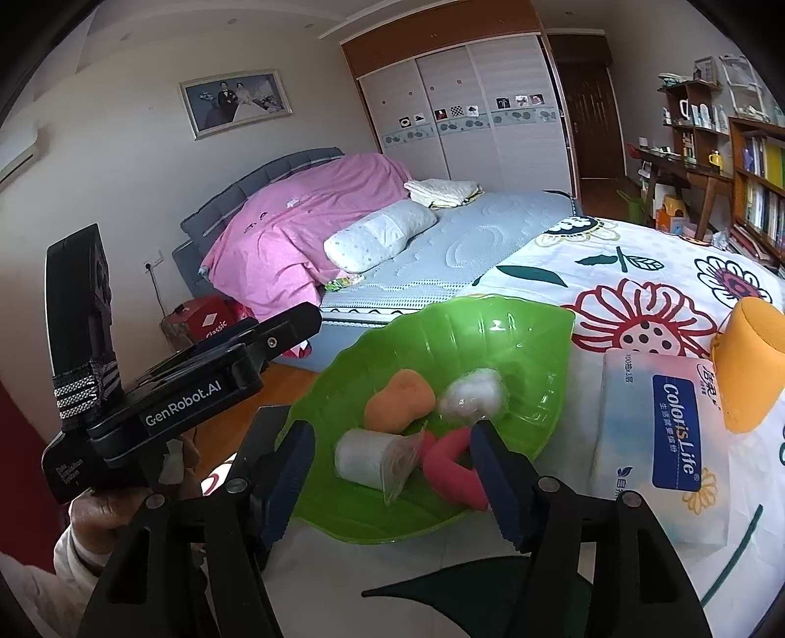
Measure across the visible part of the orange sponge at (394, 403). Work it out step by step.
Physical size ≈ 3.2 cm
Endpoints: (381, 390), (413, 421)
Size in the image = √((413 - 381)² + (421 - 390)²) = 45 px
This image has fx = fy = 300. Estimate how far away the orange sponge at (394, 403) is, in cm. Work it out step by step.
Depth = focal length × physical size / size in the image = 300 × 3.2 / 45 = 21.3 cm
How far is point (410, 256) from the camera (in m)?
1.370
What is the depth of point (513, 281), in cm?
34.4
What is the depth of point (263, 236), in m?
1.210
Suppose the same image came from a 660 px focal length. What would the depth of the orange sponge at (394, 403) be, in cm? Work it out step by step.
Depth = focal length × physical size / size in the image = 660 × 3.2 / 45 = 46.9 cm
